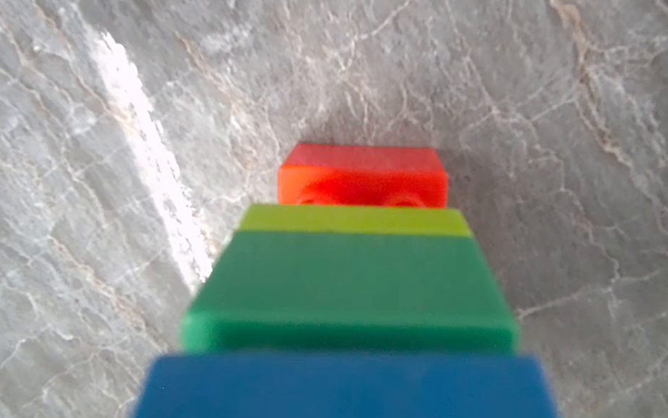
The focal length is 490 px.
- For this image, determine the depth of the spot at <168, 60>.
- It's roughly 9.8 centimeters from the lens.
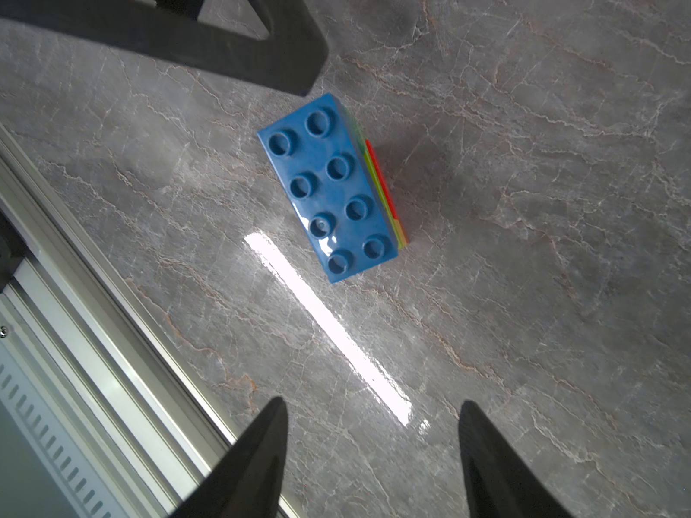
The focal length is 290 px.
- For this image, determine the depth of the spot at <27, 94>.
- It's roughly 26.4 centimeters from the lens.
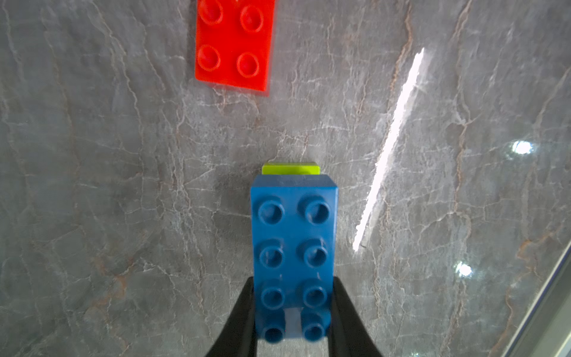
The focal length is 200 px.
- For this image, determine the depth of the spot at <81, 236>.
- It's roughly 10.6 centimeters from the lens.
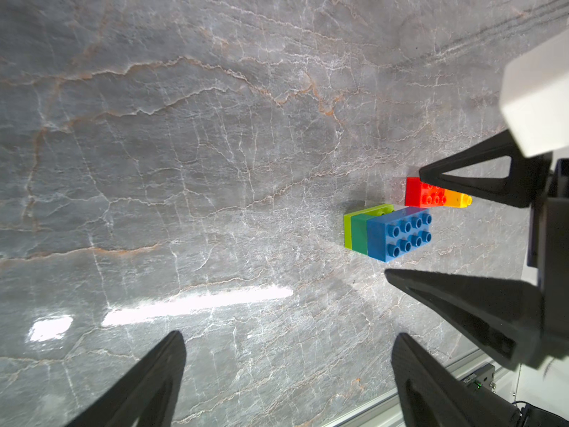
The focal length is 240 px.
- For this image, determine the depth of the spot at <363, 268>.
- It's roughly 25.4 centimeters from the lens.
